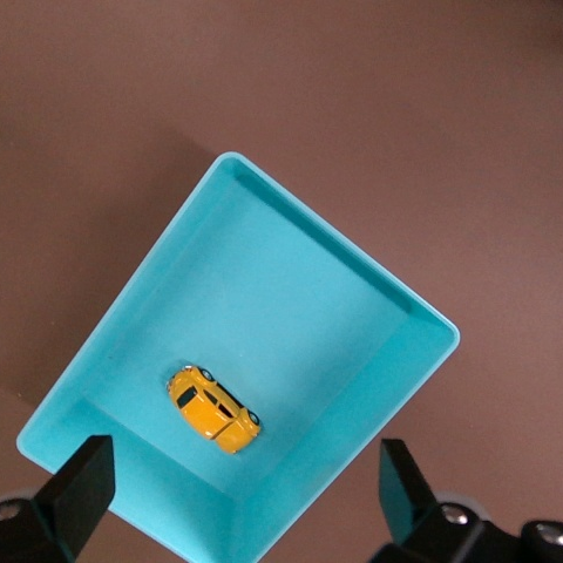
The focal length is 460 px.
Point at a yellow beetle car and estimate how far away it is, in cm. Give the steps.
Location: (205, 405)
Edges: (175, 376), (248, 443)
Apparent size = sqrt((248 - 175)^2 + (443 - 376)^2) = 99 px
Actual size: about 10.5 cm
Depth = focal length * actual size / apparent size = 460 * 10.5 / 99 = 48.8 cm
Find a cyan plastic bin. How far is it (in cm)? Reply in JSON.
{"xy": [250, 290], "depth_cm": 46.4}
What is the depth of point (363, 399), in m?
0.433
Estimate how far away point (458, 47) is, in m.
0.416
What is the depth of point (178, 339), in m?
0.475
